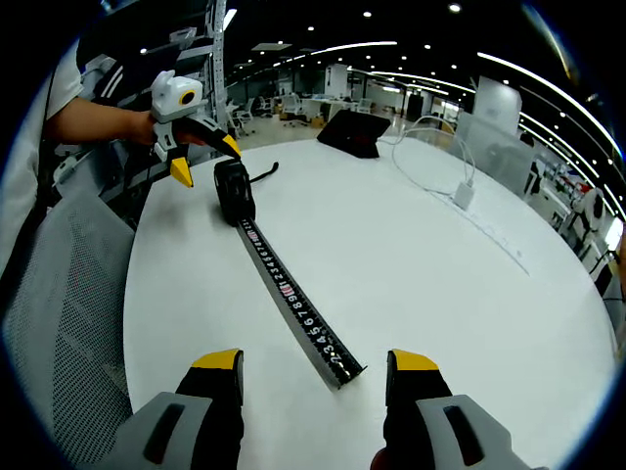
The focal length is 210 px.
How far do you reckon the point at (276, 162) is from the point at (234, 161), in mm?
Approximately 228 mm.
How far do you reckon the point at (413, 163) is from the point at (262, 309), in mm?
Approximately 589 mm.
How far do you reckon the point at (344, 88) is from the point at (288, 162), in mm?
Approximately 5666 mm.
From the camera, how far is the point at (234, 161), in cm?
Approximately 26.1 cm.
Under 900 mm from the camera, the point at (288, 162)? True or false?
True.
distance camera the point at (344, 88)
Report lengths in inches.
Approximately 168.7 in.
